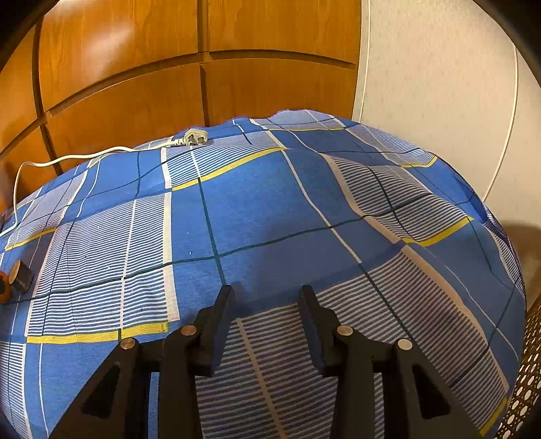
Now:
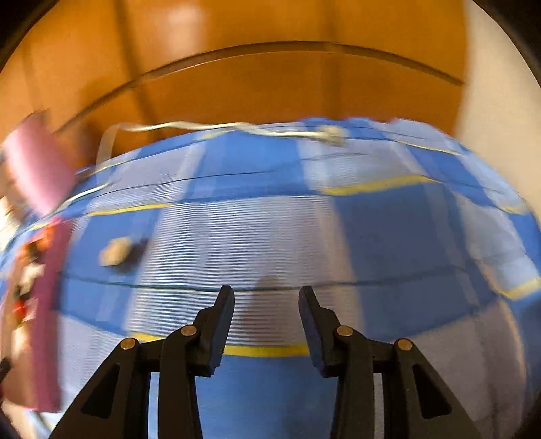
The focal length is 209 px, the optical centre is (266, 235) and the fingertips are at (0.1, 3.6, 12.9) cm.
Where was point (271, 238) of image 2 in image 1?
[129, 234]
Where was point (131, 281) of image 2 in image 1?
[30, 296]
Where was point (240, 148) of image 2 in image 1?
[119, 166]
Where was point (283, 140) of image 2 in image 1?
[151, 152]
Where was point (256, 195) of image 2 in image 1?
[121, 202]
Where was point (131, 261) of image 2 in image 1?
[30, 280]
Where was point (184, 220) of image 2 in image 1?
[67, 236]
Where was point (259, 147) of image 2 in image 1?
[133, 162]
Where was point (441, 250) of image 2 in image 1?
[309, 211]
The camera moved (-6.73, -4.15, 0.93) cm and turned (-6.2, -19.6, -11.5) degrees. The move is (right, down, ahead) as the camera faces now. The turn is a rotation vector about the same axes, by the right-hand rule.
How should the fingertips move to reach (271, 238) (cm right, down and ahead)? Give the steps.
In image 1: (129, 234)
Lens distortion: too large to triangulate
Depth: about 18.3 cm
Right of the camera = (x - centre x) * depth / focal length = (271 - 266) * 18.3 / 209 = 0.4 cm
Down from the camera = (y - centre y) * depth / focal length = (238 - 235) * 18.3 / 209 = 0.3 cm
From the fingertips = (right, down, depth) - fingertips = (0.4, 0.3, 18.3) - (0.1, 3.6, 12.9) = (0.3, -3.3, 5.4) cm
Would closing now pinch that exact spot? no
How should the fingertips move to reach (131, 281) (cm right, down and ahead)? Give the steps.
In image 1: (30, 296)
Lens distortion: noticeable, but triangulation still works here
With the camera's turn undone = (30, 296) rotated by (6.2, 19.6, 11.5) degrees = (149, 231)
Disparity in y = 231 - 281 = -50 px
Pixels from centre = 231 - 235 = -4 px
Depth = (focal length * move down - pixels from centre * move ahead) / disparity = (209 * (-4.15) - (-4) * 0.93) / (-50) = (-867.35 - (-3.72)) / (-50) = -863.63 / (-50) = 17.3 cm
Right of the camera: about -13.4 cm
Down from the camera: about 4.6 cm
From the fingertips = (right, down, depth) - fingertips = (-13.4, 4.6, 17.3) - (0.1, 3.6, 12.9) = (-13.5, 1.0, 4.4) cm
Would closing now pinch that exact spot? no
